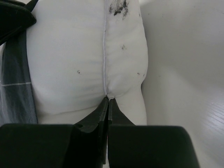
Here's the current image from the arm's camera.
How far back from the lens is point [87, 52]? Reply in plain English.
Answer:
Somewhere near 4.9 inches.
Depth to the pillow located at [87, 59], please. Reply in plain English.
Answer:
5.0 inches from the camera.
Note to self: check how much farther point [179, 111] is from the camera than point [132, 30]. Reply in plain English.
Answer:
1.7 inches more distance.
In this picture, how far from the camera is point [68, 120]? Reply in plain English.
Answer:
Around 5.5 inches.
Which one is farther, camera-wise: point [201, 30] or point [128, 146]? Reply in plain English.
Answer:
That's point [201, 30].
